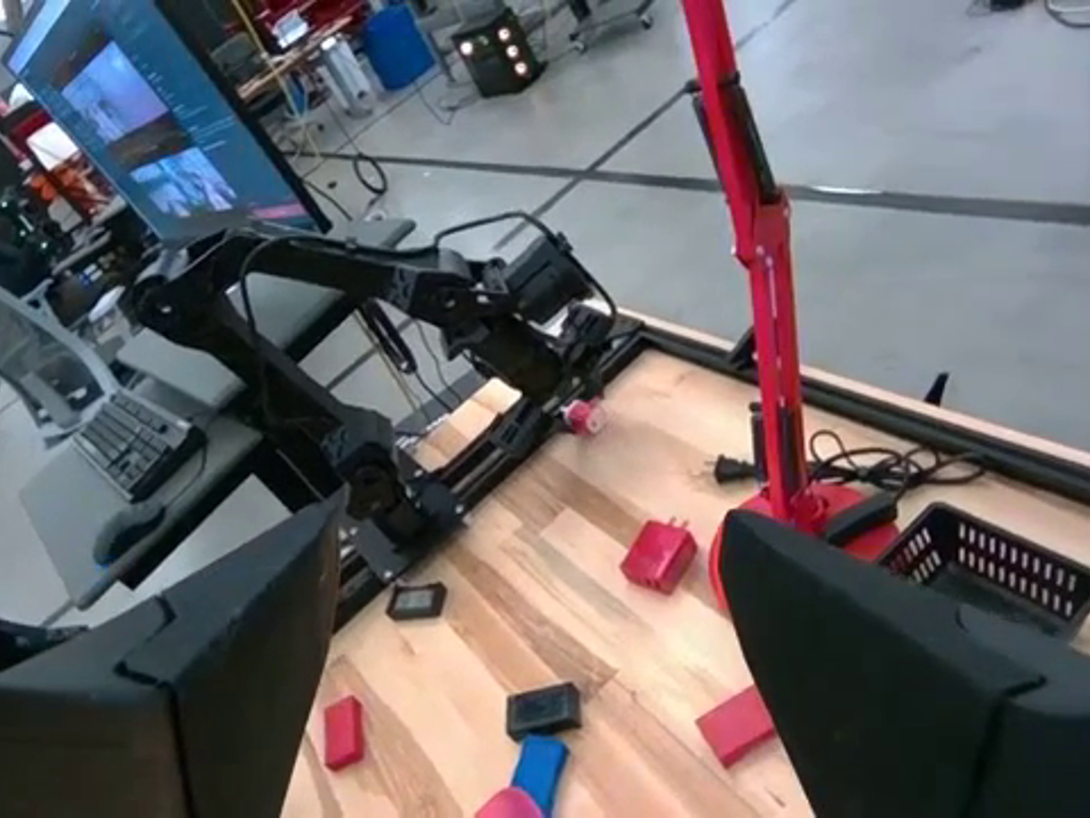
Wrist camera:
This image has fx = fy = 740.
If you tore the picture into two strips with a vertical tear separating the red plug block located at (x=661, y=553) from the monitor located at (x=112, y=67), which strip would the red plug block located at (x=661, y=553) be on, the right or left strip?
right

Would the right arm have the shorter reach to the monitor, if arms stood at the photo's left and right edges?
no

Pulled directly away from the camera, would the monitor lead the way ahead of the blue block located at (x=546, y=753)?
yes

